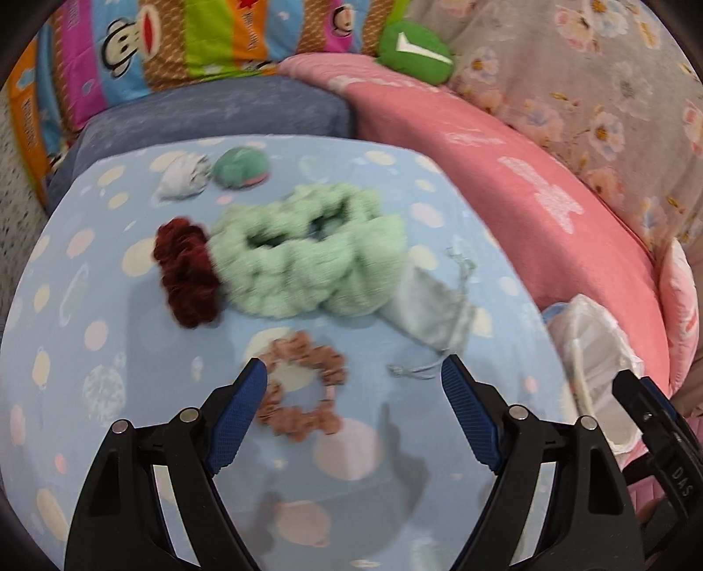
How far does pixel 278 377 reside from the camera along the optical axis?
18.0cm

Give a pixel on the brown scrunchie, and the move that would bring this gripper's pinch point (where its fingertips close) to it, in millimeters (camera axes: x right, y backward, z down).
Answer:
[304,391], offset (-34, -49, 40)

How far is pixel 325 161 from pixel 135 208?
266 millimetres

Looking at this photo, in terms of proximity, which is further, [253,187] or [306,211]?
[253,187]

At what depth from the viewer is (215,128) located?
16.91 inches

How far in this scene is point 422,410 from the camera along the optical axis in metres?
0.188

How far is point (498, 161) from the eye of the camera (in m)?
0.446

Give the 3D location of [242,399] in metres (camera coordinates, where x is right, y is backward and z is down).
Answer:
(-0.041, -0.090, 0.043)

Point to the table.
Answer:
(88, 417)

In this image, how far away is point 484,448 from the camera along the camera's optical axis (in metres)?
0.070

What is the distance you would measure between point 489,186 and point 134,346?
0.547m

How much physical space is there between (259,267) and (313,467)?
140mm

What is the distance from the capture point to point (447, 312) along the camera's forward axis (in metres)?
0.236

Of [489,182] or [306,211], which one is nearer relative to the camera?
[306,211]

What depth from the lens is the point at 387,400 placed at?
0.188 meters

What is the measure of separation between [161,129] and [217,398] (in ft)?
1.797

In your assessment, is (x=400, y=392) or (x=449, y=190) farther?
(x=449, y=190)

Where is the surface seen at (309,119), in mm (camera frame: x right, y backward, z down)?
(-105, -568, -405)

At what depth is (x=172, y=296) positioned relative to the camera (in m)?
0.171
